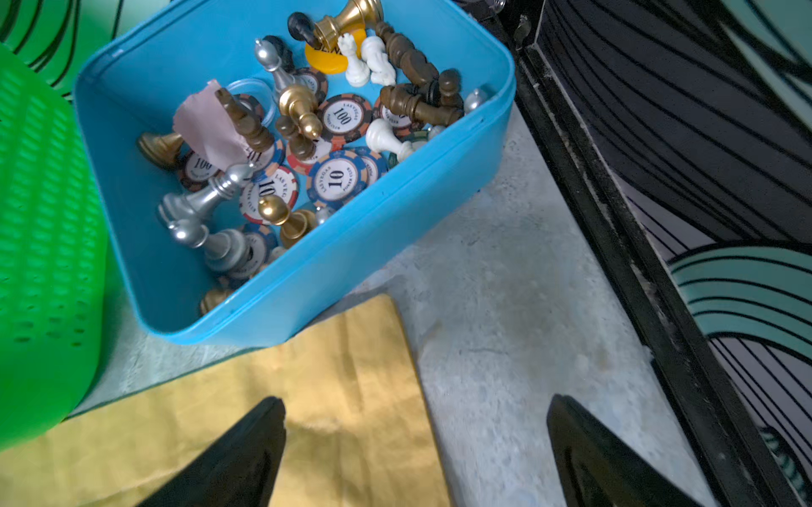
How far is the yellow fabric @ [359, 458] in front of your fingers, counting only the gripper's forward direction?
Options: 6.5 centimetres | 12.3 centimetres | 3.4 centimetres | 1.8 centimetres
1.8 centimetres
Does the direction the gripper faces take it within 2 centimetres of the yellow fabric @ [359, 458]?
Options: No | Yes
No
